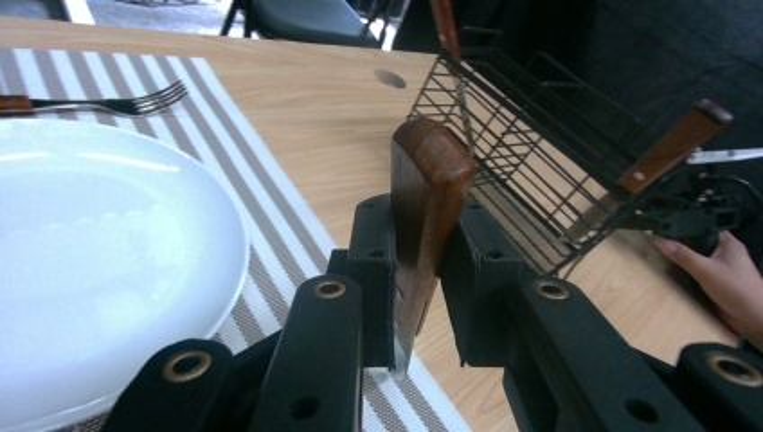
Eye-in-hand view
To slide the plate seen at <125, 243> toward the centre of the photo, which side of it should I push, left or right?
Left

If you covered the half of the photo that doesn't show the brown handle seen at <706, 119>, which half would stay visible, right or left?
Right

